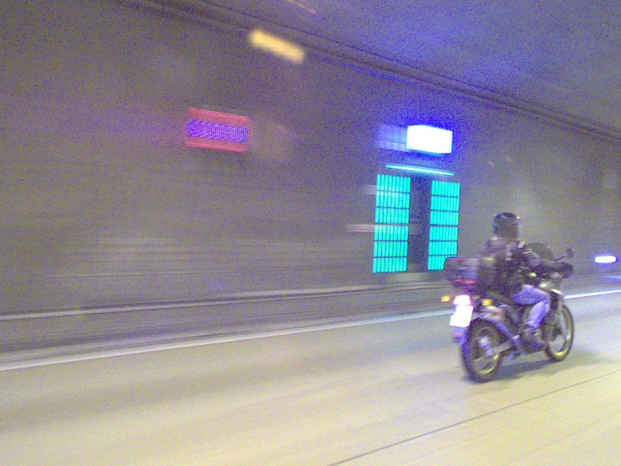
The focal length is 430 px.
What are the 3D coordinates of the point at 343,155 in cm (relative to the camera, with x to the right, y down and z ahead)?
(68, -154, 909)

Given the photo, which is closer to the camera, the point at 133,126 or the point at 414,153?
the point at 133,126

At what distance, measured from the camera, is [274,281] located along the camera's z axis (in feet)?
27.3

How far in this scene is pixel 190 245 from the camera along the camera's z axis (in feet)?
24.0

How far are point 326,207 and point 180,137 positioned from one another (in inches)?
128

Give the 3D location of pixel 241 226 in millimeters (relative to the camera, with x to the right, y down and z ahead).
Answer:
(-1269, -109, 7914)

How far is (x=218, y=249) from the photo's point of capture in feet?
25.1

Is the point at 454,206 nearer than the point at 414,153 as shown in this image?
No

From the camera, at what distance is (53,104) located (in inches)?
239

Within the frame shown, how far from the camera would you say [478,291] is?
14.0 ft

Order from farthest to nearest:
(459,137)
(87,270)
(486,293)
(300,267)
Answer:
(459,137) → (300,267) → (87,270) → (486,293)

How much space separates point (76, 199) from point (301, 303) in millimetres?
3990

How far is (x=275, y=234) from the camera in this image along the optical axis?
8324 millimetres

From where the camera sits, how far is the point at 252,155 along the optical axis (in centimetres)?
788

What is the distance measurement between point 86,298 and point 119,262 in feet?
2.27

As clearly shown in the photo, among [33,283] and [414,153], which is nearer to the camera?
[33,283]

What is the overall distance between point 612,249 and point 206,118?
1659 cm

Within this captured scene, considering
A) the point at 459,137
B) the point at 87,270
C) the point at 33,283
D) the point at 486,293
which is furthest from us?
the point at 459,137

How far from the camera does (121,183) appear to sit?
666 centimetres

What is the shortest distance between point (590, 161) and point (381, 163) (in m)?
9.90

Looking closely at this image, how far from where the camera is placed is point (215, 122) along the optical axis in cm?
738

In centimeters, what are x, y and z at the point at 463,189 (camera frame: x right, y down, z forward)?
(401, -110, 1157)

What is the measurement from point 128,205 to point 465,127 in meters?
8.58
